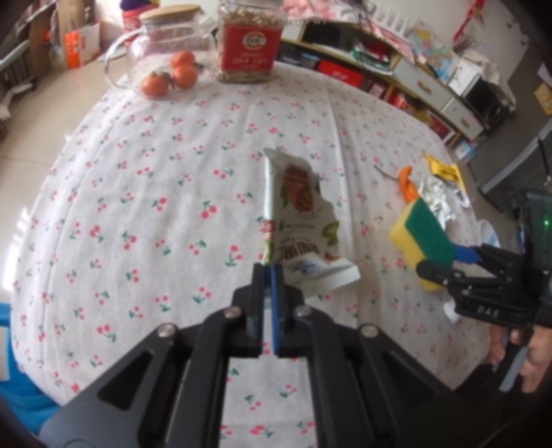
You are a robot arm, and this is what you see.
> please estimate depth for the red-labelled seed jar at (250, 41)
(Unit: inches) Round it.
9 inches
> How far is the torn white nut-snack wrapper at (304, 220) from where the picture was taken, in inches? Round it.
6 inches
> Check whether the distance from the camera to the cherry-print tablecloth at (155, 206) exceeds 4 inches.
yes
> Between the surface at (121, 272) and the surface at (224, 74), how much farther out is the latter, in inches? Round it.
5 inches
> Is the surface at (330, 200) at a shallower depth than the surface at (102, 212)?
no
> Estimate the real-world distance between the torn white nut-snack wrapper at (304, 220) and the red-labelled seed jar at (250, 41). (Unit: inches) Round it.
10 inches
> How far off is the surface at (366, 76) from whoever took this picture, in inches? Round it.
38 inches
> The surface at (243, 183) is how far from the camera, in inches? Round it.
8 inches
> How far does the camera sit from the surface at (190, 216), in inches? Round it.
7 inches
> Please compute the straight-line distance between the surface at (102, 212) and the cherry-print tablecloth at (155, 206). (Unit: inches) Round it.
2 inches
